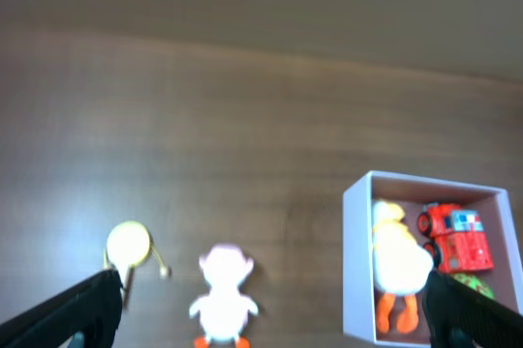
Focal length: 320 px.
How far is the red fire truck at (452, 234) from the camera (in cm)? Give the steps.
True size ≈ 9.0 cm
Opposite edges: (444, 204), (462, 270)
Size in the image = √((462 − 444)² + (270 − 204)²) = 68 px
Distance from the camera = focal length × true size / size in the image = 320 × 9.0 / 68 = 42.4 cm
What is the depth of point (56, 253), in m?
0.388
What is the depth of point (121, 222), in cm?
41.3
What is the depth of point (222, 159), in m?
0.464
